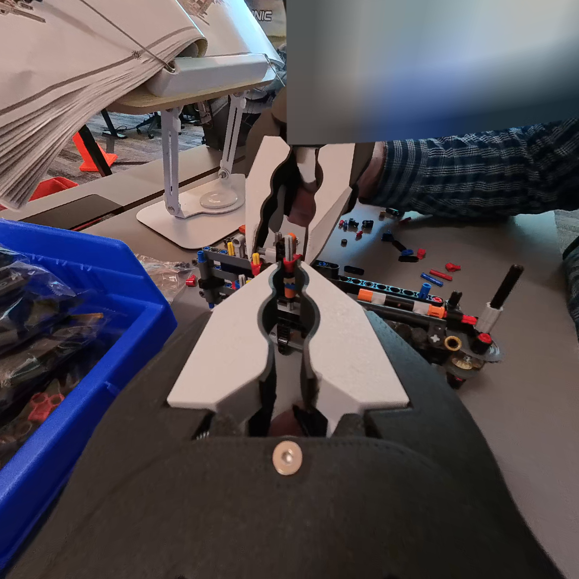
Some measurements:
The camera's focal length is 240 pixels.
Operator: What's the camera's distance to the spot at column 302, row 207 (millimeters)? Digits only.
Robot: 231
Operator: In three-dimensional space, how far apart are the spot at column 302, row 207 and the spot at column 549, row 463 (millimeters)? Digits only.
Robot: 256
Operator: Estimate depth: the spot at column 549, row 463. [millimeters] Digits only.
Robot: 156
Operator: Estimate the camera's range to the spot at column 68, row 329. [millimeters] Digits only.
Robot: 164
